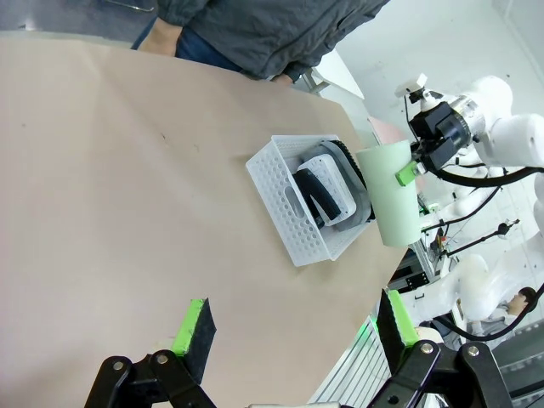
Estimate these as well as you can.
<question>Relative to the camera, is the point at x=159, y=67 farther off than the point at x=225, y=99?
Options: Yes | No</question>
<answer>No</answer>
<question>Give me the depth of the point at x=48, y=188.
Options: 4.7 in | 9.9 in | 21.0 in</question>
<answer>9.9 in</answer>
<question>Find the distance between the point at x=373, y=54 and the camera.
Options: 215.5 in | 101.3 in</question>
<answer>101.3 in</answer>
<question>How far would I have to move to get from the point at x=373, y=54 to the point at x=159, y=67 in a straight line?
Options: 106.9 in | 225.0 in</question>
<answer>106.9 in</answer>
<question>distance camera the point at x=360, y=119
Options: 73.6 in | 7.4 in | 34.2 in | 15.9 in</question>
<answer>73.6 in</answer>
